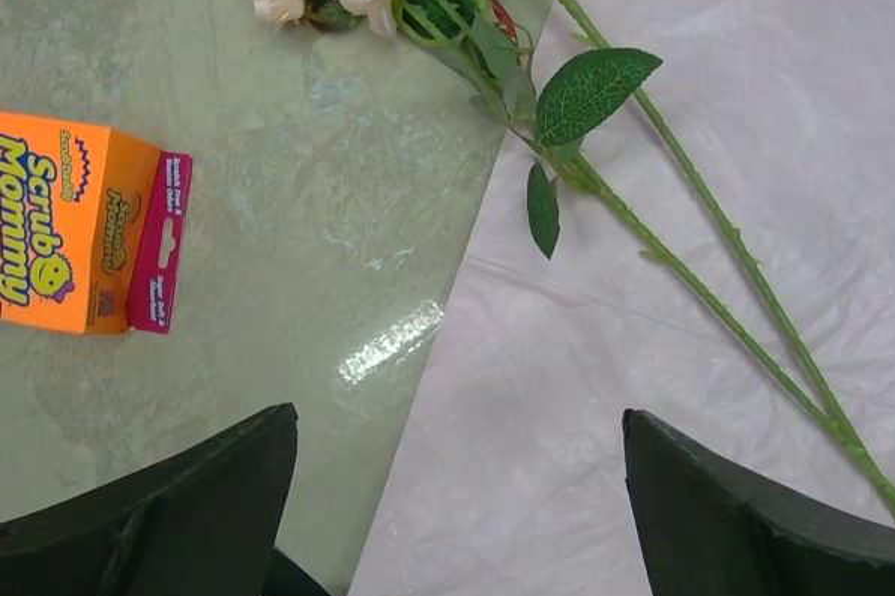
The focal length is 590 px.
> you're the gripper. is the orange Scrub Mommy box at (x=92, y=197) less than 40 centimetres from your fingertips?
Yes
